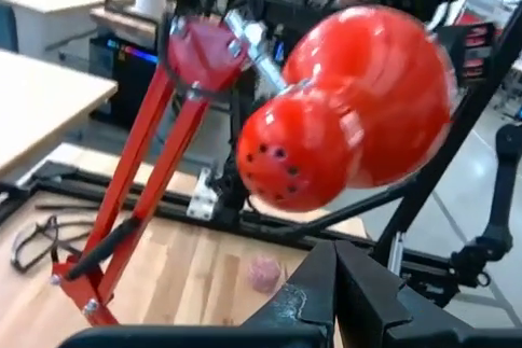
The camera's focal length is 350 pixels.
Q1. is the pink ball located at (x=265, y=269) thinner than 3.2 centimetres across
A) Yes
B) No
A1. B

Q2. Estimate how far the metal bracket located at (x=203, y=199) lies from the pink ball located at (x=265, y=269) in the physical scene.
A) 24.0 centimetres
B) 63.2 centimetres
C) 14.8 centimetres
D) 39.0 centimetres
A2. A

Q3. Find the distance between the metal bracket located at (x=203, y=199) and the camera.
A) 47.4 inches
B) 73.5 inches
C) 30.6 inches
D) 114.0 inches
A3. C

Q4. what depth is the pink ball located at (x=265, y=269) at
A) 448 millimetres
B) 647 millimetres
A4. B

